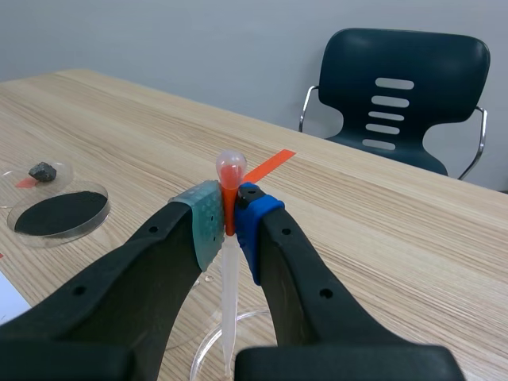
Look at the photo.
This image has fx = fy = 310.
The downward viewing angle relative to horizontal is 36 deg.
